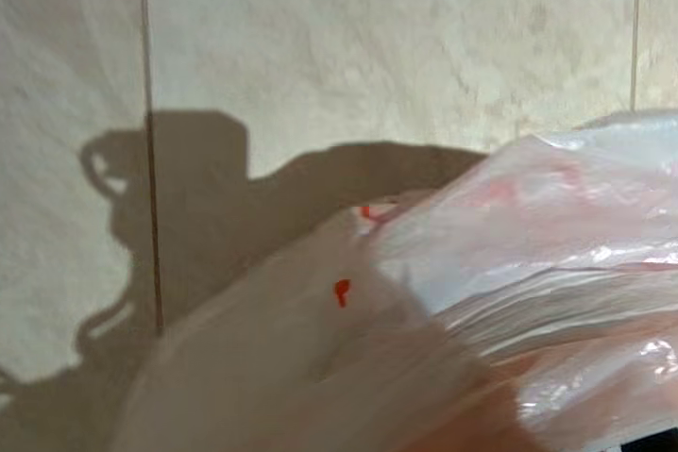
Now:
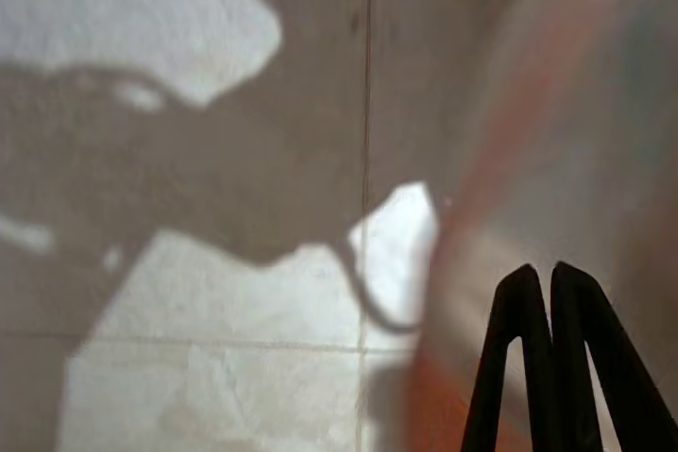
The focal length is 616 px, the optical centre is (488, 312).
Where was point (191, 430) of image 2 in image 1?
out of view
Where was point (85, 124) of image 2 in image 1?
out of view
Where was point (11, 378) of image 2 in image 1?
out of view
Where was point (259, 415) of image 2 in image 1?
out of view
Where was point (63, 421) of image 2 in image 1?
out of view
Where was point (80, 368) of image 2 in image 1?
out of view
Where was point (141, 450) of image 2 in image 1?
out of view
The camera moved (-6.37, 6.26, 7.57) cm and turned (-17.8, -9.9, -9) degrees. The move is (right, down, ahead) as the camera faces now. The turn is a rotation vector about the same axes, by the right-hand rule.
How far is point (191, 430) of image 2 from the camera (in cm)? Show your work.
Match in image 1: out of view, so can't triangulate
Depth by eye ≈ 42.4 cm
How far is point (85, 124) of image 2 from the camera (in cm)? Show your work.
Match in image 1: out of view, so can't triangulate
Depth by eye ≈ 33.4 cm
